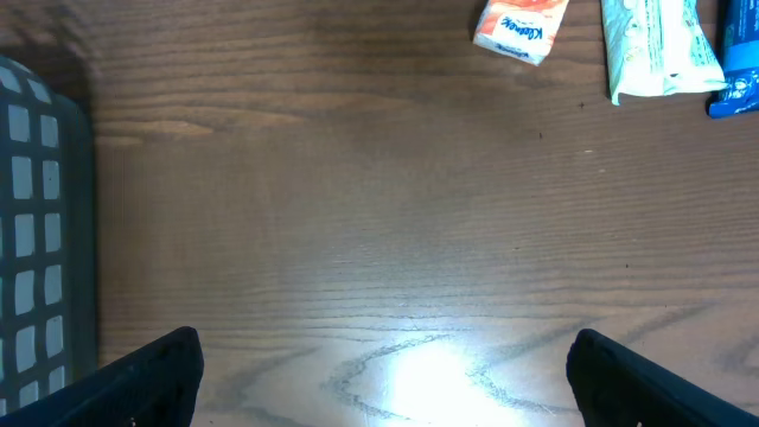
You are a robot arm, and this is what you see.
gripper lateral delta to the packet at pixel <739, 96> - right: 0.258 m
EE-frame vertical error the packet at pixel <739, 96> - up: 0.028 m
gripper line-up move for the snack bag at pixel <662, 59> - right: 0.198 m, up: 0.052 m
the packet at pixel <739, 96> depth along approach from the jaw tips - 0.215 m
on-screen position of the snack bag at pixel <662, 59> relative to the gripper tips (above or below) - above
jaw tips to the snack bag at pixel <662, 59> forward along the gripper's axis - 0.221 m
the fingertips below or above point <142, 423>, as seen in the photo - above
